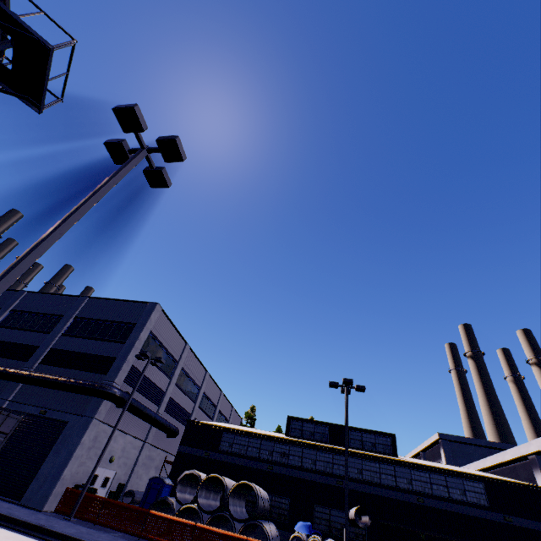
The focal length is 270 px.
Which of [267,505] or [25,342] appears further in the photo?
[25,342]

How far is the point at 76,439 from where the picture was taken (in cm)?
1834

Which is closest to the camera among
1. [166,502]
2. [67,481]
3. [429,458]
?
[67,481]

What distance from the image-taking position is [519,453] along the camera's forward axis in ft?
77.6

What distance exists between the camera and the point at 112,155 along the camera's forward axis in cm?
846

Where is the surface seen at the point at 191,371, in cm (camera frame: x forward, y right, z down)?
(3331, -973, 1244)

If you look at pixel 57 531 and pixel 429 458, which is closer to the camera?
pixel 57 531

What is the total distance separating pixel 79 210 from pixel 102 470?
2366 centimetres

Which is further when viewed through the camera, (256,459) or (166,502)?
(256,459)

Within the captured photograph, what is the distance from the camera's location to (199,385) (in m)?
35.6

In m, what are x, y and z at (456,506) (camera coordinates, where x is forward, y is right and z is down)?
(20.81, 14.28, 18.18)

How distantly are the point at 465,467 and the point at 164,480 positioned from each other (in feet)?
112

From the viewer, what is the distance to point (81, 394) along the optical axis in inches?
775

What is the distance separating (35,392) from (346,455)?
77.6 ft

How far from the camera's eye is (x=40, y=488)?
16.7 meters

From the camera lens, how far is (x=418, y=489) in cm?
2188

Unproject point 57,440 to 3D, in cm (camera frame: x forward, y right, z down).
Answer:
(1866, -1466, 1175)

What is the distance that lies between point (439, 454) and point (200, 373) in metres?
38.7

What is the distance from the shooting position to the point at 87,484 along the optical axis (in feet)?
55.1

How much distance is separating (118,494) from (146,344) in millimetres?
11880

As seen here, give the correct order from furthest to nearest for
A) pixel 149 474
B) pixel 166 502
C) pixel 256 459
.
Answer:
pixel 149 474, pixel 256 459, pixel 166 502

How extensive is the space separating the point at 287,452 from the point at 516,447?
800 inches

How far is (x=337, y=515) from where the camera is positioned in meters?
21.4
